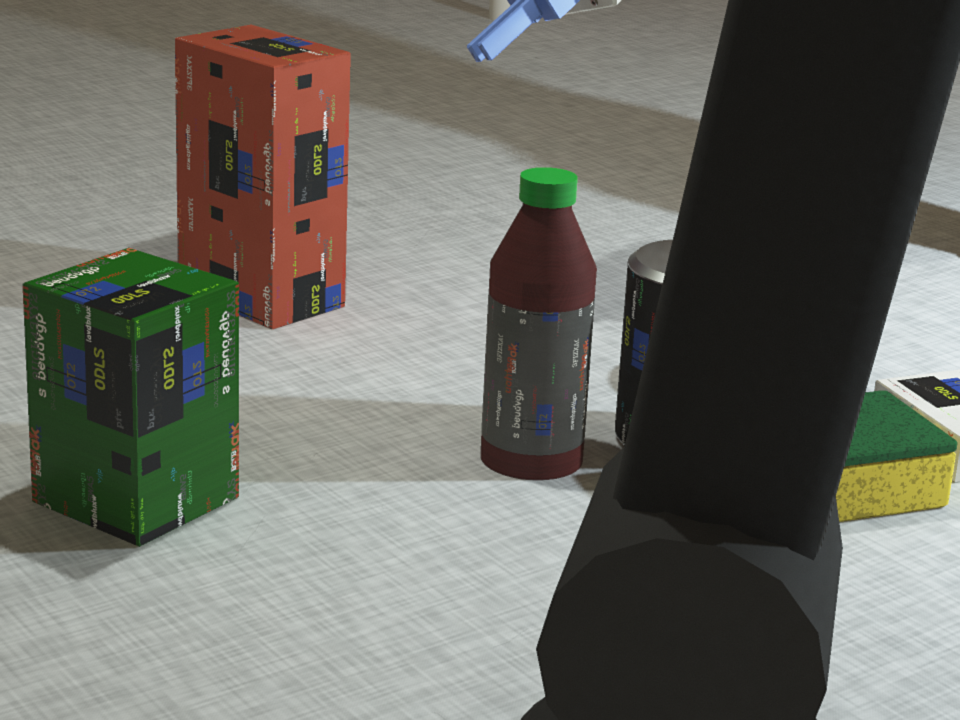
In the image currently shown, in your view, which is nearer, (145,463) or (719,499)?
(719,499)

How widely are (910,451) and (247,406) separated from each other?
0.376 m

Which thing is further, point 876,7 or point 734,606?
point 734,606

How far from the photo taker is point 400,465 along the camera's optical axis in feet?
3.516

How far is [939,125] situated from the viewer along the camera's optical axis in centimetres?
64.9

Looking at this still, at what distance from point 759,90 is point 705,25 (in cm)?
153.5

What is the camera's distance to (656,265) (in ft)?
3.488

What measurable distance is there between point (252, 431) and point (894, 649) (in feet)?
1.262

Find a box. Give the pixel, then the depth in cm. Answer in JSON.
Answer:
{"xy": [132, 393], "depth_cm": 94.0}

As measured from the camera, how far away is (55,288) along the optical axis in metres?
0.959

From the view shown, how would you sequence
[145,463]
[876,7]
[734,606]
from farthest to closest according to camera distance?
[145,463]
[734,606]
[876,7]

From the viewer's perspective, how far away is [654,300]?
1.056 meters

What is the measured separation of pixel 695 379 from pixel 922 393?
19.43 inches

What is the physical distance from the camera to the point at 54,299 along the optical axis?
0.954 meters

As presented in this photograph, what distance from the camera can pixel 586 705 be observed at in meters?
0.701

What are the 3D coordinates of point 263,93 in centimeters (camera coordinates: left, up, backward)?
(13.2, 16.2, -119.5)

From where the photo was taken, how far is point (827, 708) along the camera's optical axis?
863 millimetres

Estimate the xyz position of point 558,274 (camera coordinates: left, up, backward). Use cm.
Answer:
(-4.1, 4.4, -102.0)
